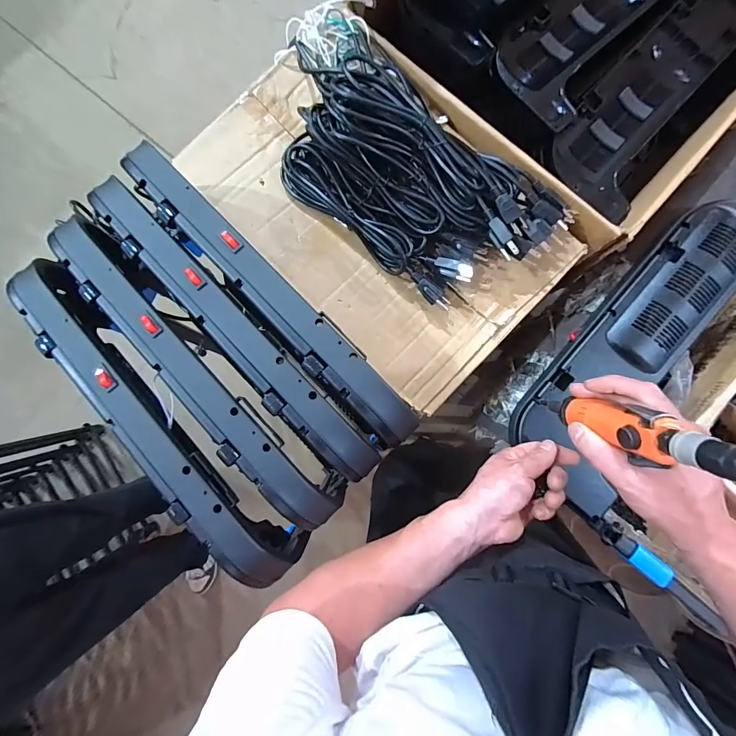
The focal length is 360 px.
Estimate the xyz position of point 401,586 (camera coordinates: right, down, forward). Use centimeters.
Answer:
(3.6, 23.2, 39.9)

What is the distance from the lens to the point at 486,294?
1.692 ft

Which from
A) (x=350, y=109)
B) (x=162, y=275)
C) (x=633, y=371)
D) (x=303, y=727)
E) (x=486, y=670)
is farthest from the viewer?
(x=633, y=371)

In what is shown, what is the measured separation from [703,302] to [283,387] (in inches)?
22.17

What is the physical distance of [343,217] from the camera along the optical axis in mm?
499

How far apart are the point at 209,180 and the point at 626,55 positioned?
668 millimetres

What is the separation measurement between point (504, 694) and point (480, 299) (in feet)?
1.38

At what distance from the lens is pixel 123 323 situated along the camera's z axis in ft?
1.28

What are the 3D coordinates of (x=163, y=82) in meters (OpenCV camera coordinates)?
(-0.885, -1.242, 1.484)

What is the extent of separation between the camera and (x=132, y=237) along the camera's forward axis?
0.39 m

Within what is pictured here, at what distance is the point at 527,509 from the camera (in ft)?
1.51

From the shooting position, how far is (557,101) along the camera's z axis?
0.51 metres

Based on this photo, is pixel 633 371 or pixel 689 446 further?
pixel 633 371

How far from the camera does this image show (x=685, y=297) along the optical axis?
1.555ft

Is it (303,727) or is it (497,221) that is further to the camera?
(497,221)

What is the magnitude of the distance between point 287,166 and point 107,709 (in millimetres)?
2062

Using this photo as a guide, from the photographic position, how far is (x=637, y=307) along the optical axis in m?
0.48

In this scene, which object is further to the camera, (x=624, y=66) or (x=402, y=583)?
(x=624, y=66)

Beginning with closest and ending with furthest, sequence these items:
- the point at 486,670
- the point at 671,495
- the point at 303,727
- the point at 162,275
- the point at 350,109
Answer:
the point at 303,727
the point at 486,670
the point at 671,495
the point at 162,275
the point at 350,109

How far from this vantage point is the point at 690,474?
0.975 feet

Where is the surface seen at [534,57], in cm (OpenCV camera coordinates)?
(25.9, -48.6, 52.7)

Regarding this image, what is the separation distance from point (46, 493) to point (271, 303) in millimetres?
1834

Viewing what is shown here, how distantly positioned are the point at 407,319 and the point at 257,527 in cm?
35.7
